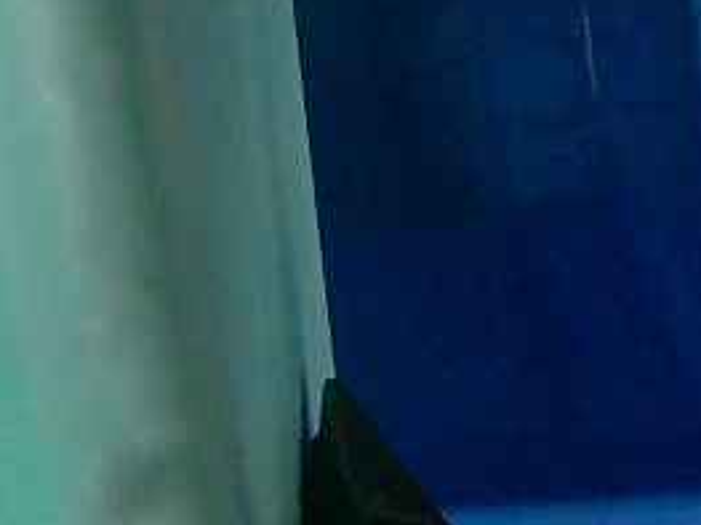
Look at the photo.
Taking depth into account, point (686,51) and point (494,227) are 20.0 centimetres apart.
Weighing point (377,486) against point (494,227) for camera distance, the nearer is point (377,486).
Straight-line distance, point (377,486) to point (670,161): 12.7 centimetres.
